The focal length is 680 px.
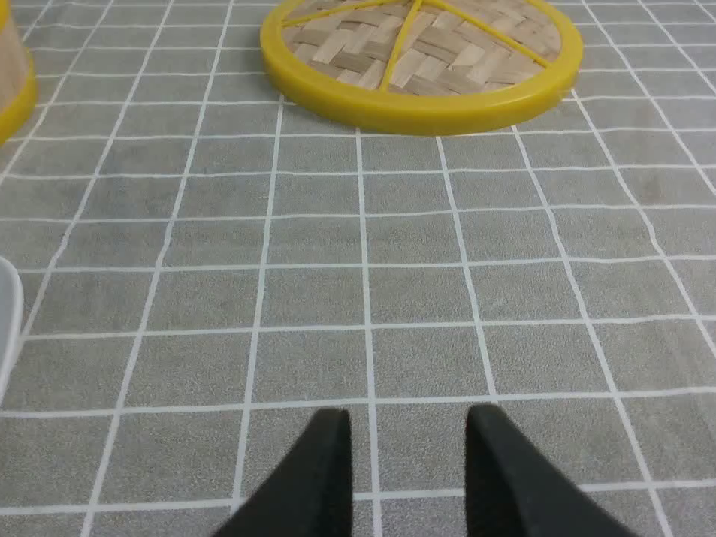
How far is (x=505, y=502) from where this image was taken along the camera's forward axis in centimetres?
8.8

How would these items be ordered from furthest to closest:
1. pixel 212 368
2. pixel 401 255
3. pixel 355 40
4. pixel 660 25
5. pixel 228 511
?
pixel 660 25
pixel 355 40
pixel 401 255
pixel 212 368
pixel 228 511

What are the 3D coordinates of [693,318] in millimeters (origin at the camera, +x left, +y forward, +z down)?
(-144, 290, 22)

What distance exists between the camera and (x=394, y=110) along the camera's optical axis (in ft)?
1.304

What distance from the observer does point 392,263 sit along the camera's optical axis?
32.1 centimetres

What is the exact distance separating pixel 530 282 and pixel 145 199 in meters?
0.202

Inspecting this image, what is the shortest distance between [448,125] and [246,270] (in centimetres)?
15.7

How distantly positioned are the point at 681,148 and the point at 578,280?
139 mm

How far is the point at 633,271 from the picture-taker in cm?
31.4

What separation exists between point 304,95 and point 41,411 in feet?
0.804

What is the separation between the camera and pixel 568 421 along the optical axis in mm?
253

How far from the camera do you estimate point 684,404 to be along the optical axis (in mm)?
257

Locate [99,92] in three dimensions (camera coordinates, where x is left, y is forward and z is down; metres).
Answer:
(0.168, 0.453, -0.115)

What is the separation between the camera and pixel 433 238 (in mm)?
335

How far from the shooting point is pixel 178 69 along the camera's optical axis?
0.475 meters

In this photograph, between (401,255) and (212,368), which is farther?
(401,255)

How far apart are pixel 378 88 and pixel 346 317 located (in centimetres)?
17.4

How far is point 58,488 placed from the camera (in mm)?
238

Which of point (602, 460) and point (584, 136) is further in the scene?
point (584, 136)

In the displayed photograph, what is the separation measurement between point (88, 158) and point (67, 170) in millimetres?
14

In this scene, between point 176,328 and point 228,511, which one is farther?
point 176,328

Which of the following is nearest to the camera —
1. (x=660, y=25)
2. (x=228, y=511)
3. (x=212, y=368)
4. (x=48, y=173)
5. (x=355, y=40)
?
(x=228, y=511)

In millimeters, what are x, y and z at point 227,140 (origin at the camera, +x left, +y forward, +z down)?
(77, 406, -75)
